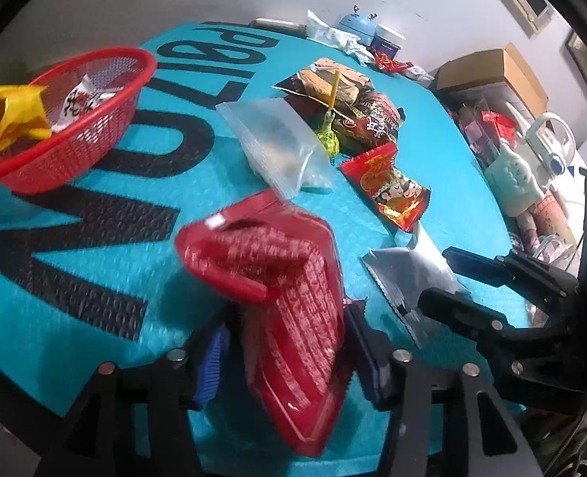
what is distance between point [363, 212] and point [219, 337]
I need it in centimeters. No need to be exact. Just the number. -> 14
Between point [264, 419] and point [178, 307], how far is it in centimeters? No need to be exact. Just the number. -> 7
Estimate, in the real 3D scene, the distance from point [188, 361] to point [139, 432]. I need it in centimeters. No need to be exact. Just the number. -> 7
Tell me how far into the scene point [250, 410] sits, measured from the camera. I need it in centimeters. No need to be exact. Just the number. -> 10
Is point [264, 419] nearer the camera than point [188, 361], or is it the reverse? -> point [188, 361]
